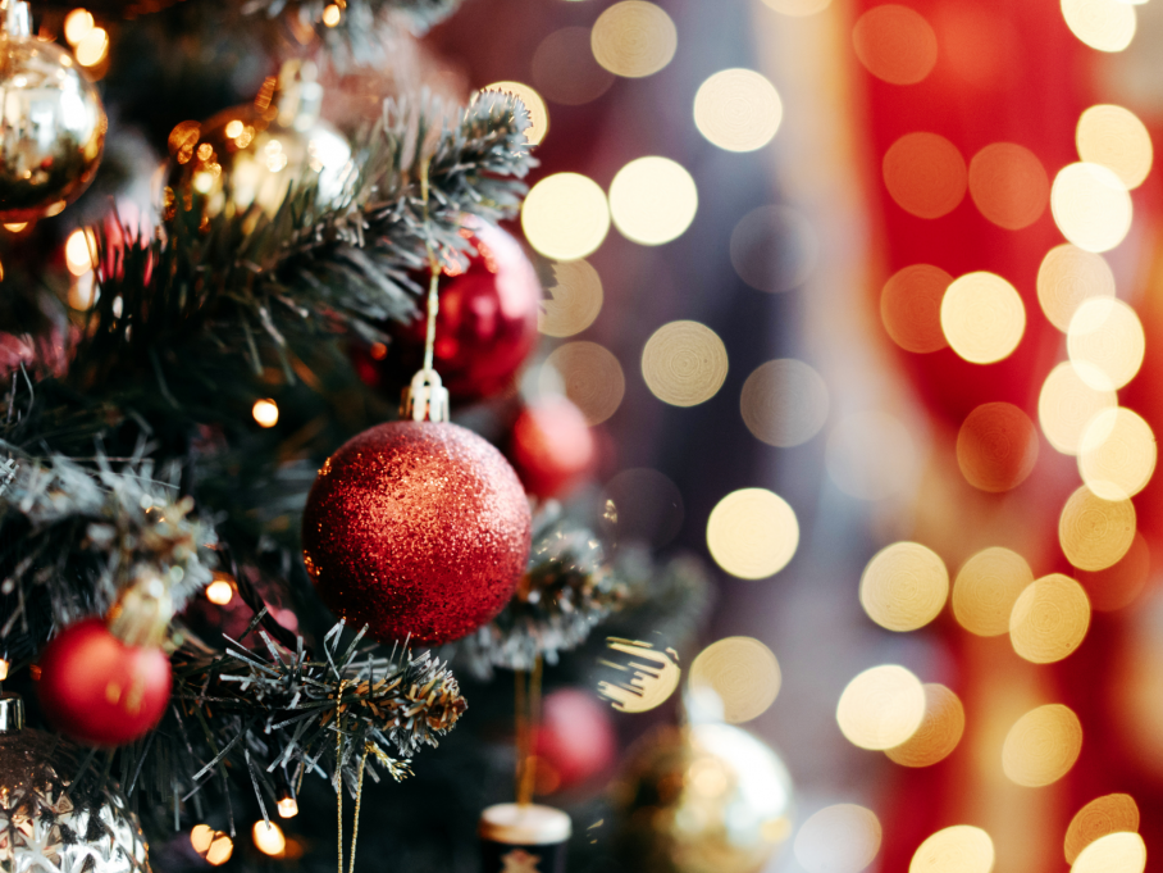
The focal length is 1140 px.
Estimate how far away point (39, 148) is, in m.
0.302
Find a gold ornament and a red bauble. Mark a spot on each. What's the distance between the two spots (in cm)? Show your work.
Gold ornament: pixel (256, 154), depth ≈ 37.2 cm
Red bauble: pixel (416, 532), depth ≈ 28.7 cm
Offset across the image ≈ 13.3 cm
Depth offset = 37.2 − 28.7 = 8.5 cm
Straight-line distance = √(offset across the image² + depth offset²) = √(13.3² + 8.5²) = 15.8 cm
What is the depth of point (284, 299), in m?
0.310
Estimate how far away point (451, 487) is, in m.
0.291
